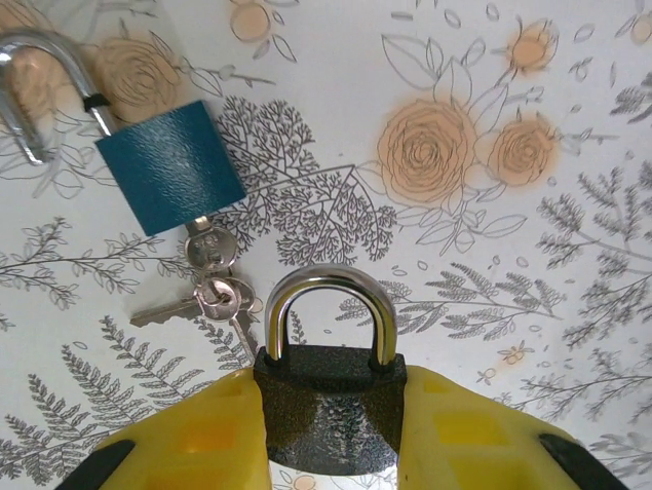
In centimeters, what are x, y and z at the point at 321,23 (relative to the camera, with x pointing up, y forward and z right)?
(7.6, 13.6, -0.1)

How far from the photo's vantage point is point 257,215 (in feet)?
0.497

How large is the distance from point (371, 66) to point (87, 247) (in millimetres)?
121

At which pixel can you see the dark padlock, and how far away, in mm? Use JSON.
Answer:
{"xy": [328, 425], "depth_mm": 83}

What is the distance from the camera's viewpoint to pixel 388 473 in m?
0.202

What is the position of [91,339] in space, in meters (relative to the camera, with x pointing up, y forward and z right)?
(-0.037, 0.155, -0.091)

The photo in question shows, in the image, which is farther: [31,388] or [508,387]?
[508,387]

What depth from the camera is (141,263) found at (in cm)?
14.9

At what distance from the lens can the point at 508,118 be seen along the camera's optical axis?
0.157m

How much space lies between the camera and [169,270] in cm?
15.2

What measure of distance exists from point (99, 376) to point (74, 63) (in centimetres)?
11.6

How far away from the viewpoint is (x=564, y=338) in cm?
19.6

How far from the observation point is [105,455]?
0.061m

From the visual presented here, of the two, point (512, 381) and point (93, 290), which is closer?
point (93, 290)

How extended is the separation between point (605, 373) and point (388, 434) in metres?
0.184

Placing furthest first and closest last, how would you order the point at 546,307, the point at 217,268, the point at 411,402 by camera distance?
the point at 546,307 > the point at 217,268 > the point at 411,402

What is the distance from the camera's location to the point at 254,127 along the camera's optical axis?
0.466 feet

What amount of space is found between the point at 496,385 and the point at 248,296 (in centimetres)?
13.1
